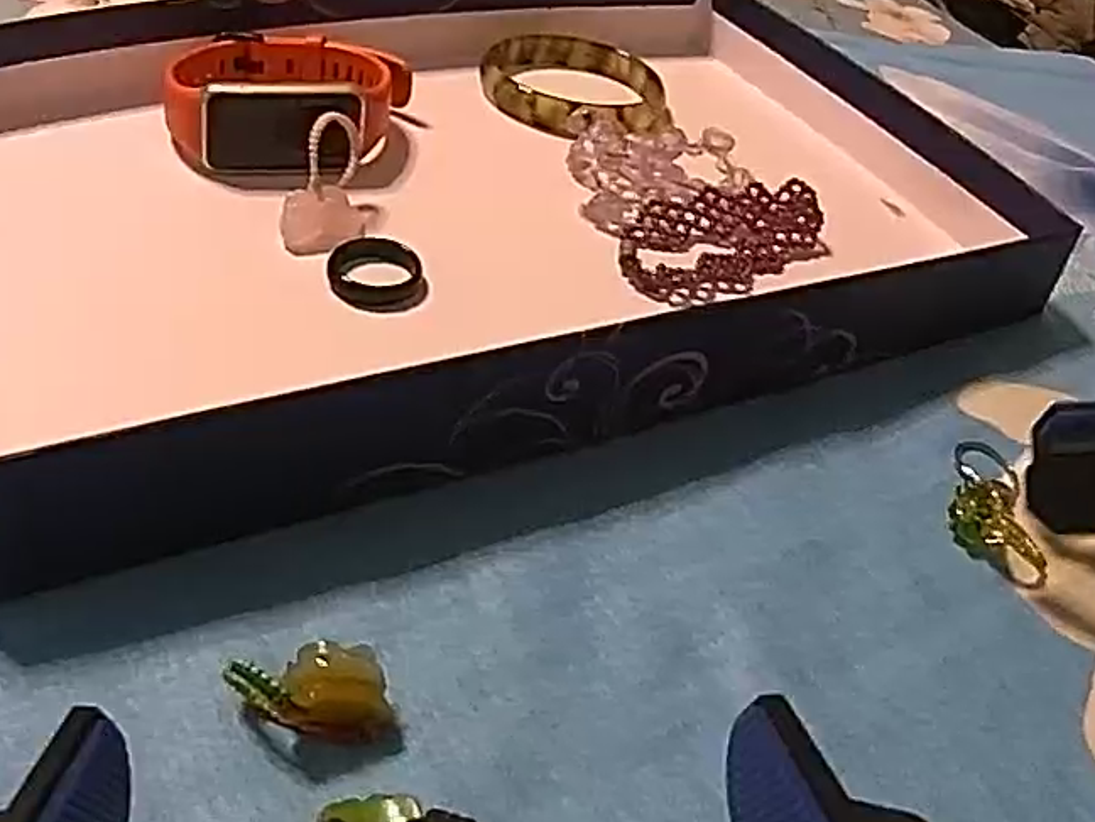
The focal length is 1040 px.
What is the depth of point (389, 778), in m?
0.154
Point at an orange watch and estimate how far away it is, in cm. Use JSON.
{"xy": [242, 100], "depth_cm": 25.8}
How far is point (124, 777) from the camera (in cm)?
11.6
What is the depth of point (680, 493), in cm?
20.5
